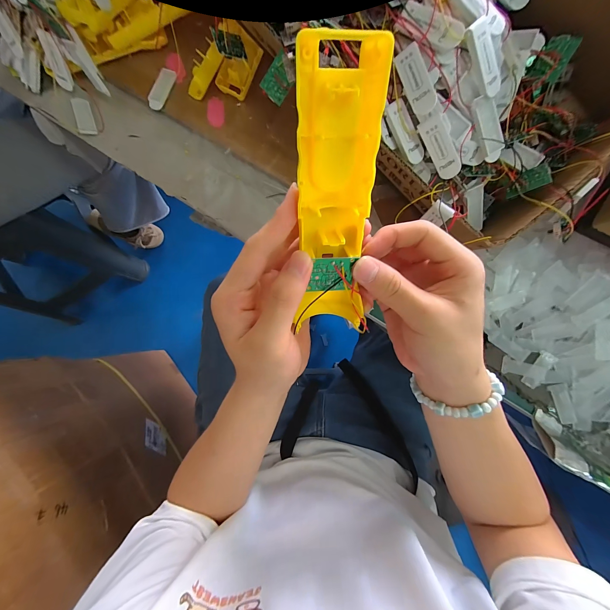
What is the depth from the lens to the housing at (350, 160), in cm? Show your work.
Edge pixels: (345, 30), (337, 315)
True span across the view ≈ 17.4 cm
Apparent span = √((345 - 337)² + (315 - 30)²) = 285 px
Focal length ≈ 260 px
Distance from the camera = focal length × true span / apparent span = 260 × 17.4 / 285 = 15.9 cm
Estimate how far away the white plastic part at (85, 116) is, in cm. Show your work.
Edge pixels: (78, 97), (89, 135)
True span across the view ≈ 5.5 cm
Apparent span = √((89 - 78)² + (135 - 97)²) = 40 px
Distance from the camera = focal length × true span / apparent span = 260 × 5.5 / 40 = 35.8 cm
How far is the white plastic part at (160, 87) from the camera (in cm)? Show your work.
Edge pixels: (170, 69), (151, 109)
True span across the view ≈ 6.1 cm
Apparent span = √((170 - 151)² + (109 - 69)²) = 44 px
Distance from the camera = focal length × true span / apparent span = 260 × 6.1 / 44 = 36.0 cm
